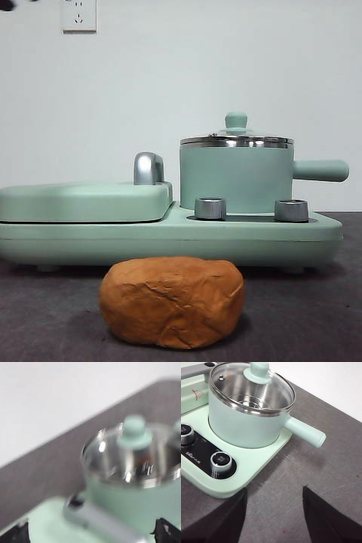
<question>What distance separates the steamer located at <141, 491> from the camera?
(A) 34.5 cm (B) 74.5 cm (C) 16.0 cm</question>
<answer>A</answer>
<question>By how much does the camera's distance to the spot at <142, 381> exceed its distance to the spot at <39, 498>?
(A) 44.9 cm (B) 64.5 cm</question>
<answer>A</answer>
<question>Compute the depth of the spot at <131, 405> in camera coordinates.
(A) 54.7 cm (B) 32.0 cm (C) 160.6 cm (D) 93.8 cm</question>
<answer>D</answer>
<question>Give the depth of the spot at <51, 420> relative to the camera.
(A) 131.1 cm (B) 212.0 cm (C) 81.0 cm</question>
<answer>C</answer>
